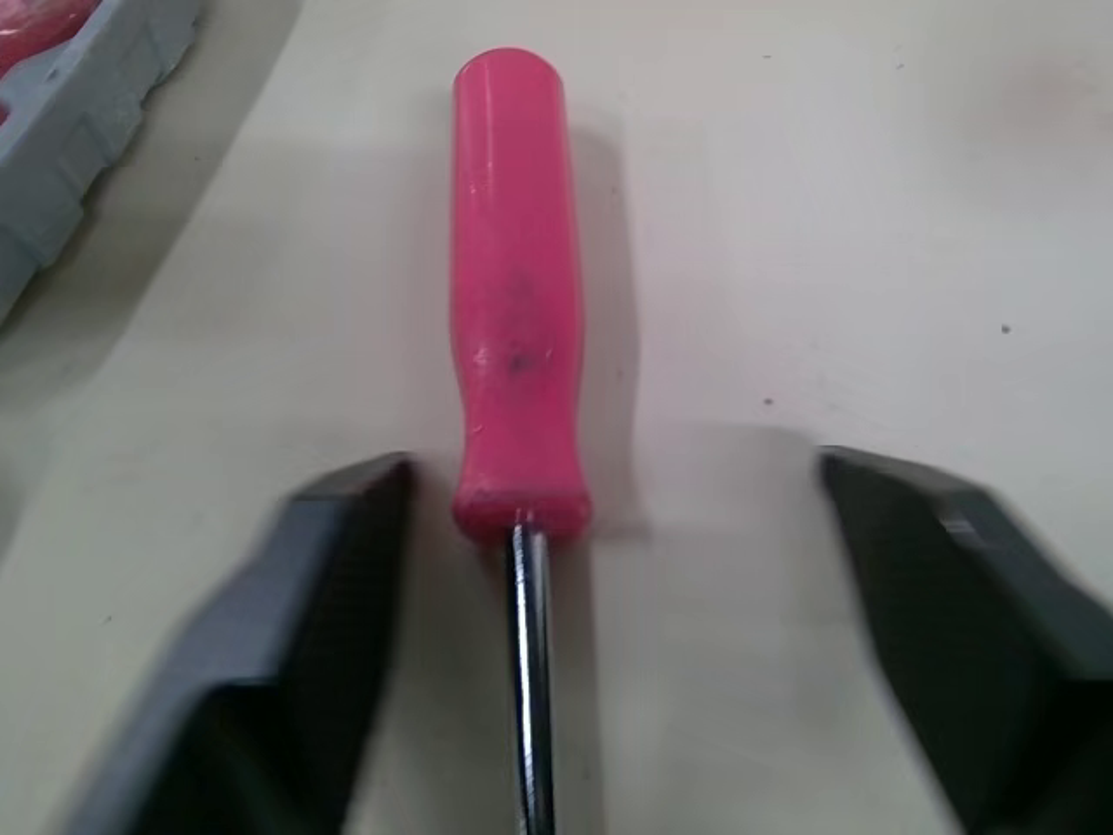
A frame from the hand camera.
<question>For a two-finger grasp, how wide is the pink handle @ [517, 296]?</question>
<answer>approx. 1.9 cm</answer>
<question>How far apart, point to point, are the pink handle @ [517, 296] and the metal shaft @ [531, 698]?</question>
<answer>approx. 5.3 cm</answer>
